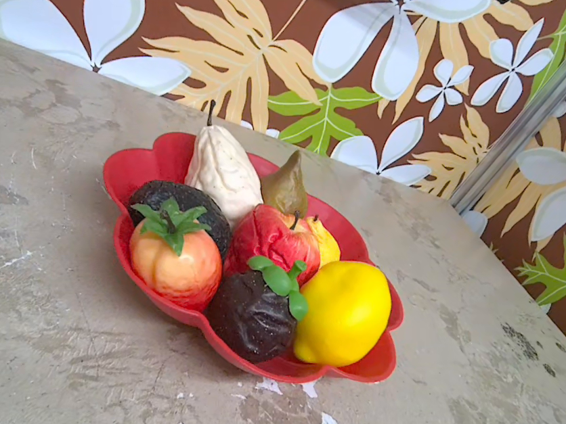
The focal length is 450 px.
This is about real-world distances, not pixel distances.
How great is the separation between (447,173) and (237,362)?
2.533 ft

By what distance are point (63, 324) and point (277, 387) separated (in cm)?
14.8

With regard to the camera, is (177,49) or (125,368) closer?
(125,368)

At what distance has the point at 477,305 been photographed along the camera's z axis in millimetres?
603

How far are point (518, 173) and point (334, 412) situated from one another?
736 millimetres

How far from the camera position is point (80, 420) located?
0.223 meters

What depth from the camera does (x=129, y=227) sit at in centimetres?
28.5

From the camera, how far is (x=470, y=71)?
0.789m

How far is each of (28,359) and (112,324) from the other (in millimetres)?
54

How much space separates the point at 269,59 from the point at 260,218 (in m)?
0.366

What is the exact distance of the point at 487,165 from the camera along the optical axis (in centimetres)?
92.4

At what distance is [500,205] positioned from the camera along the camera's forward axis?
3.008 ft

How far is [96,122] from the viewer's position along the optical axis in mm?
453

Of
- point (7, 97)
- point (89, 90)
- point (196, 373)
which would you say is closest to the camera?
point (196, 373)

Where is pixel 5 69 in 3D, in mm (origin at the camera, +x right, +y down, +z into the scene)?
(-266, -124, 438)

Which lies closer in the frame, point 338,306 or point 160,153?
point 338,306

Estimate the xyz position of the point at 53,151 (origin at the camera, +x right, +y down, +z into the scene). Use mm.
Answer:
(-195, -46, 383)

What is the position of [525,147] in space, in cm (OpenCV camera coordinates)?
(45.4, -10.8, 90.4)

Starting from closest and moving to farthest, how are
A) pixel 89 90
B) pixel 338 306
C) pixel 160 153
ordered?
pixel 338 306 → pixel 160 153 → pixel 89 90

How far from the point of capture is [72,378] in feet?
0.781

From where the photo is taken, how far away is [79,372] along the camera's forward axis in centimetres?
24.3

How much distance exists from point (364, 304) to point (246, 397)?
0.099m

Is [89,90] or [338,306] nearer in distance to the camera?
[338,306]
